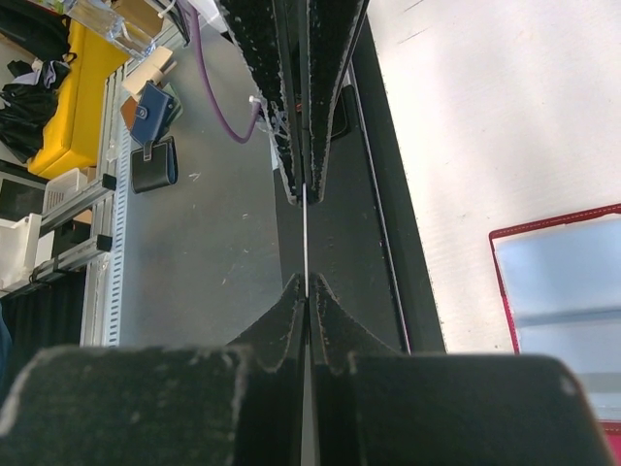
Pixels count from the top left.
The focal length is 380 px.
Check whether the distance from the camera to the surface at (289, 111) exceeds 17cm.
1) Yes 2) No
2
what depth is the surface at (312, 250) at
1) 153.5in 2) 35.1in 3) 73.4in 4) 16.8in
4
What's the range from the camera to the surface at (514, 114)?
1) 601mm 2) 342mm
2
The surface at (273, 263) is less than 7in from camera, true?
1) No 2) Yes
1
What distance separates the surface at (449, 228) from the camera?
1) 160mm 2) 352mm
2
